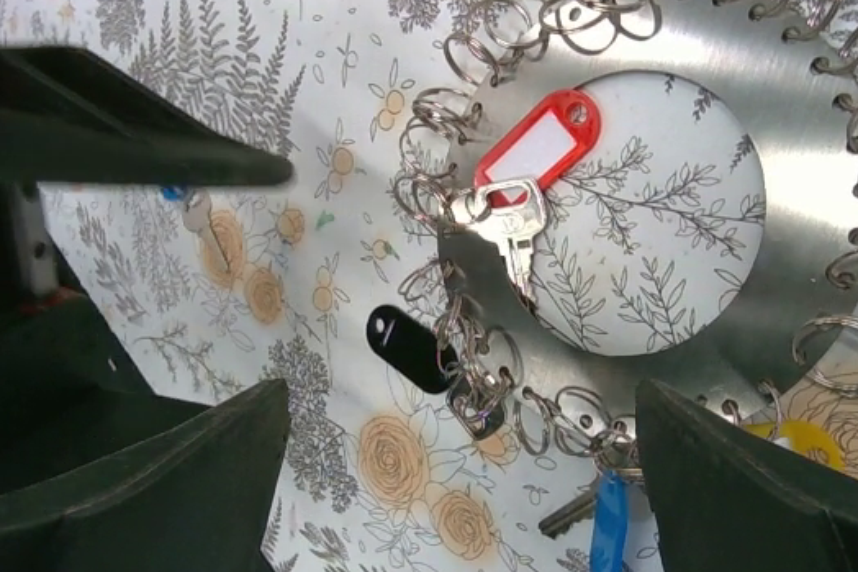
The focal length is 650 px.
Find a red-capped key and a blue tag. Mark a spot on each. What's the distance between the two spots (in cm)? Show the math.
Red-capped key: pixel (557, 133), depth ~ 20.8 cm
Blue tag: pixel (613, 499), depth ~ 19.9 cm
Gap in the image plane ~ 11.7 cm
Depth gap = 20.8 - 19.9 = 0.9 cm
Distance = sqrt(gap in the image plane**2 + depth gap**2) = sqrt(11.7**2 + 0.9**2) = 11.7 cm
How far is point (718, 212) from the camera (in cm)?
18.4
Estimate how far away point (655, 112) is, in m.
0.193
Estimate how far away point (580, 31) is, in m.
0.205
